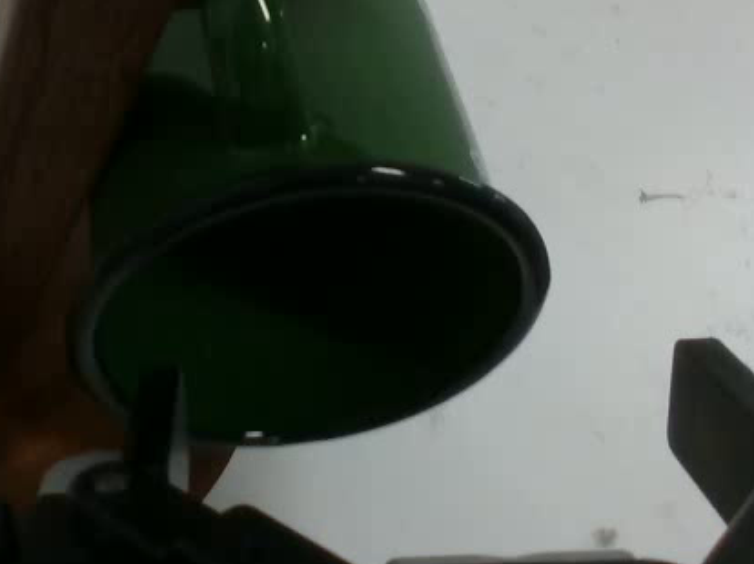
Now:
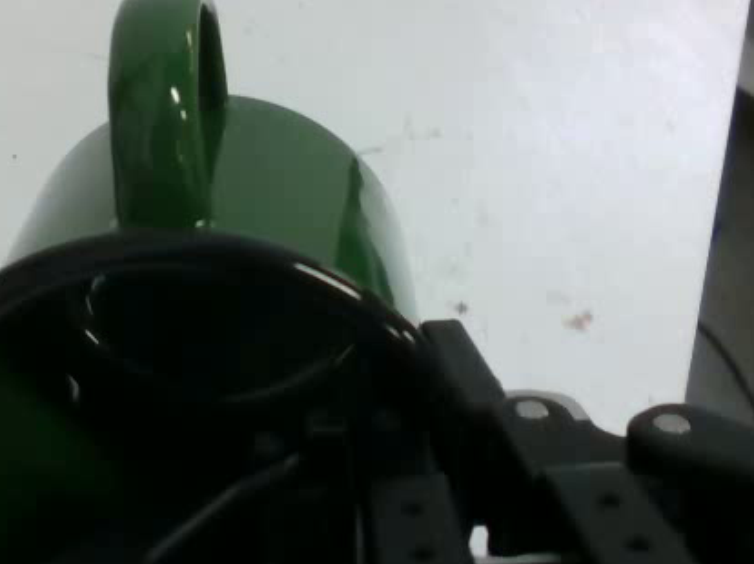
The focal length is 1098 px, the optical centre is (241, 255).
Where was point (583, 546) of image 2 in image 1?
on the gripper
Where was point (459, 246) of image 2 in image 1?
[748, 308]
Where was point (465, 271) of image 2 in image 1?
[752, 334]
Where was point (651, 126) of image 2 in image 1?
out of view
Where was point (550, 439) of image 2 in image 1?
on the gripper
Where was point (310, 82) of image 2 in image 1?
[623, 118]
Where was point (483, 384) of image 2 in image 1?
on the gripper
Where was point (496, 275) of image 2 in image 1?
out of view
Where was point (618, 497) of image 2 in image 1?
on the gripper
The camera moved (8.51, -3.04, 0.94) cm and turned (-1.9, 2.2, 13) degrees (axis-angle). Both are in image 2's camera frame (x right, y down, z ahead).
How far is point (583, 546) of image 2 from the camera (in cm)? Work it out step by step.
Same point in image 1: it moves with the camera, so can't triangulate
Depth ~ 11.1 cm
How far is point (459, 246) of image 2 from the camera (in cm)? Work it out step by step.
Same point in image 1: (748, 308)
Lens distortion: small
Without the rotation = (748, 308) rotated by (1.9, -2.2, -13) degrees = (693, 162)
Disparity in x = 693 - 459 = 234 px
Pixels from centre = 693 - 241 = 452 px
Depth = (focal length * move right - pixels from centre * move ahead) / disparity = (1098 * 8.51 - 452 * 0.94) / 234 = (9343.98 - 424.88) / 234 = 8919.1 / 234 = 38.1 cm
